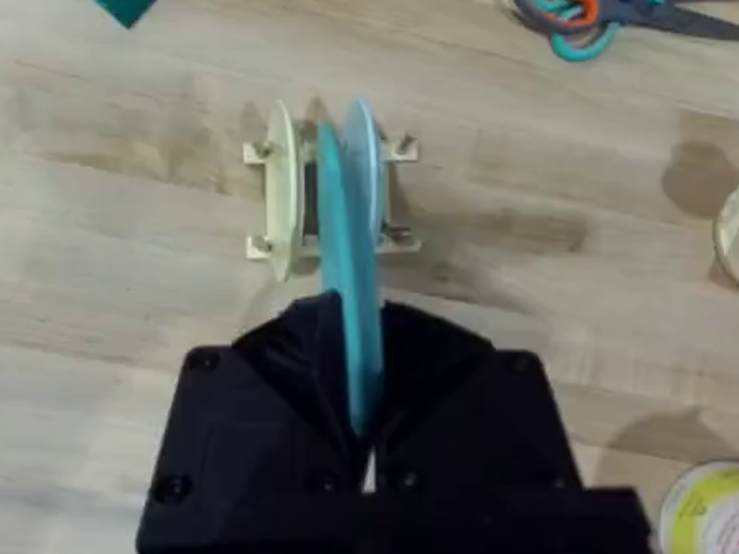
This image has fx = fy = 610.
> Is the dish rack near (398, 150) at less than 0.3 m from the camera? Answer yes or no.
No
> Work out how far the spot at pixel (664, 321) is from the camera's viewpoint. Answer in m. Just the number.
0.482
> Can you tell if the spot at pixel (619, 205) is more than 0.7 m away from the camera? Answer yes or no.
No
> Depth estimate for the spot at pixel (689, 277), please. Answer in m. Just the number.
0.484
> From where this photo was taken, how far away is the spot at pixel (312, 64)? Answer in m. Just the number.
0.451
